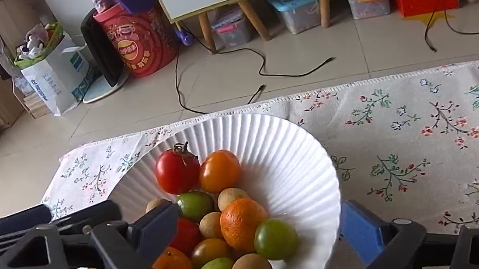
Query: If I'm looking through this camera, how far away is the green tomato?
(A) 18.8 centimetres
(B) 9.9 centimetres
Result: (A) 18.8 centimetres
Query: Edge to edge, how wide is the green tomato?
(A) 1.3 centimetres
(B) 2.8 centimetres
Result: (B) 2.8 centimetres
Query: Calculate the distance from the green tomato near [275, 238] to the rough-skinned orange near [242, 222].
(A) 2.9 centimetres
(B) 5.6 centimetres
Result: (A) 2.9 centimetres
